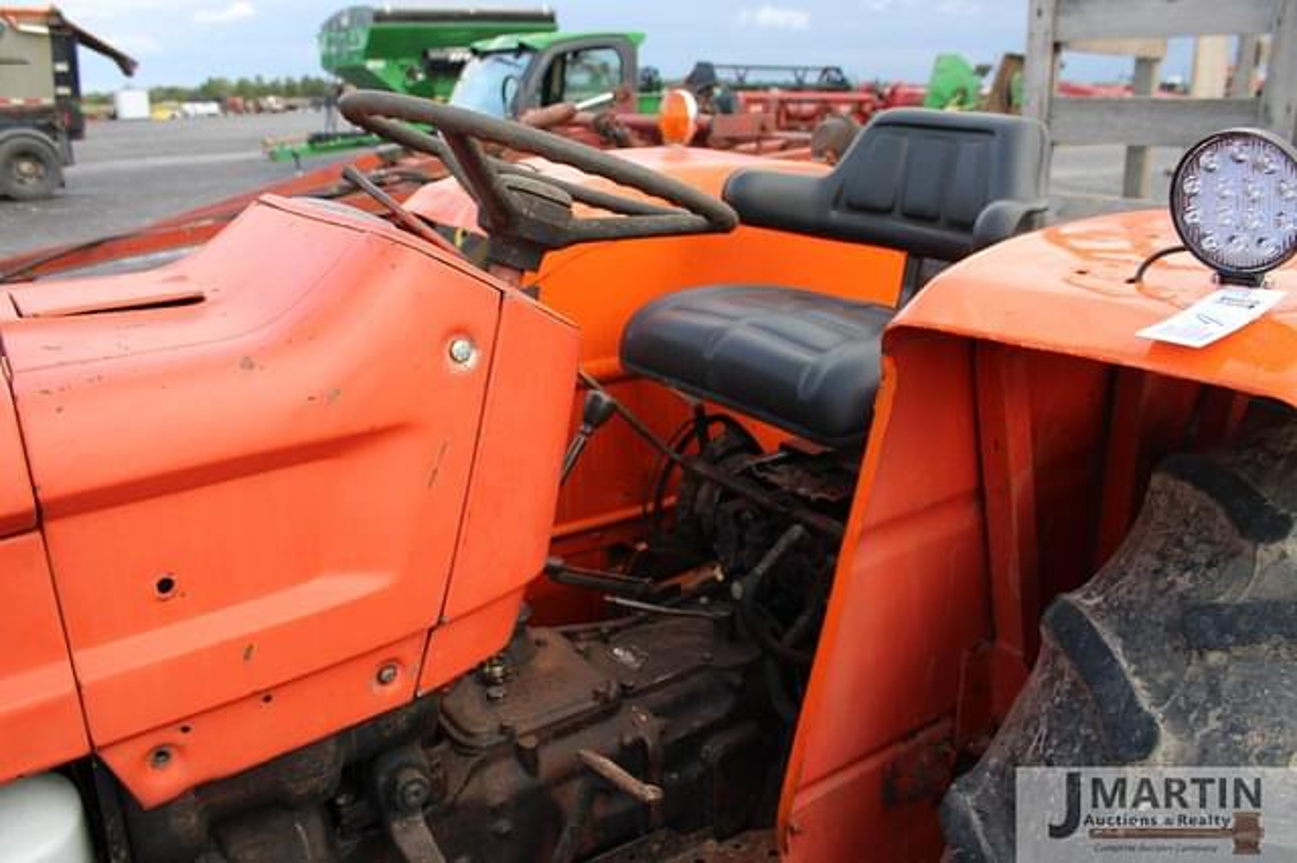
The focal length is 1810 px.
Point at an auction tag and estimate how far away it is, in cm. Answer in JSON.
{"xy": [1214, 317], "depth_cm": 172.8}
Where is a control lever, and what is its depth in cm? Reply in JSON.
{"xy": [590, 426], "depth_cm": 246.2}
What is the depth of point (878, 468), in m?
2.031
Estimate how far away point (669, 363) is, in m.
2.675
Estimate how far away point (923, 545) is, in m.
2.135
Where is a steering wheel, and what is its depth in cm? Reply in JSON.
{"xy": [533, 193], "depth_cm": 202.7}
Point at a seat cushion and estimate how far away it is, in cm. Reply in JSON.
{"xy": [767, 355], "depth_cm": 253.2}
